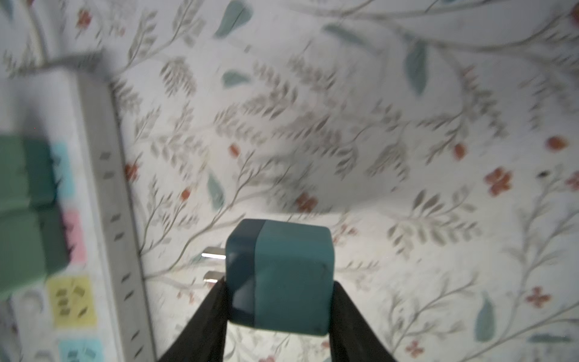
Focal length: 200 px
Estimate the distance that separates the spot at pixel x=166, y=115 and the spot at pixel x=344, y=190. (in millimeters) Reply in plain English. Straight-line distance, the spot at pixel x=166, y=115 to the spot at pixel x=344, y=190: 143 mm.
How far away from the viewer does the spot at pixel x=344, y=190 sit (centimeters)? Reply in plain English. The z-distance from the camera to the spot at pixel x=344, y=190 is 14.5 cm.
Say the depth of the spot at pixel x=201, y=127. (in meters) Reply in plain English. The range from the camera to the spot at pixel x=201, y=127 is 0.152 m.
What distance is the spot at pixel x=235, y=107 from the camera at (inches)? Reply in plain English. The spot at pixel x=235, y=107 has a depth from the camera of 5.9 in.
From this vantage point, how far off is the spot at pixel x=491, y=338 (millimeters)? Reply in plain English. Along the camera's viewing axis, the spot at pixel x=491, y=338 is 142 mm out.
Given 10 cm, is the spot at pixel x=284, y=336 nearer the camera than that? No.
